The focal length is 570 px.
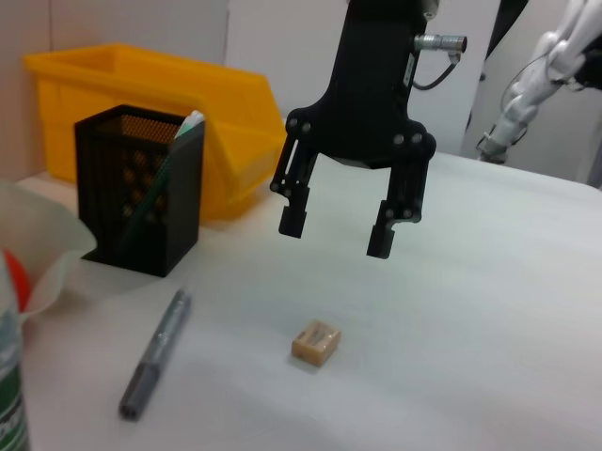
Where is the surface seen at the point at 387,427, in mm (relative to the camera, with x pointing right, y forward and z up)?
(53, 331, -115)

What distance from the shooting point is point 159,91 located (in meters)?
0.49

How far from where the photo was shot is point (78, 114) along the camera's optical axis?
1.761 feet

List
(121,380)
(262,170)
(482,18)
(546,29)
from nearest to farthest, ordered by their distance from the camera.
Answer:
1. (121,380)
2. (262,170)
3. (482,18)
4. (546,29)

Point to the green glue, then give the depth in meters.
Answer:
(193,121), 0.442 meters

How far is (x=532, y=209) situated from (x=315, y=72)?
406 mm

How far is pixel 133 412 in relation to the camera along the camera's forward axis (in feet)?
1.01

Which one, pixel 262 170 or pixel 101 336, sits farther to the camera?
pixel 262 170

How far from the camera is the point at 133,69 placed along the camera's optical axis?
0.64 m

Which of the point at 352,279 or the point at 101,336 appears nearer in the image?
the point at 101,336

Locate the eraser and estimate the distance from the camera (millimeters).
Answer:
(315, 342), 374 millimeters

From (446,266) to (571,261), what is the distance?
0.474ft

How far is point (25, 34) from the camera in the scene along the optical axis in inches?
20.89

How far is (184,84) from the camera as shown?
624 mm

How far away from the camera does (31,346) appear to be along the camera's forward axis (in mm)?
354

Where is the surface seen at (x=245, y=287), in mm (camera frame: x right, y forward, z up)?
(-39, 448, -46)

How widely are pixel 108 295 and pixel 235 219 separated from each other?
175 millimetres

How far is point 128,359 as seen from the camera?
35.4 cm

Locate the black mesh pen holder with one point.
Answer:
[140, 201]

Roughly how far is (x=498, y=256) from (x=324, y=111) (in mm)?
327
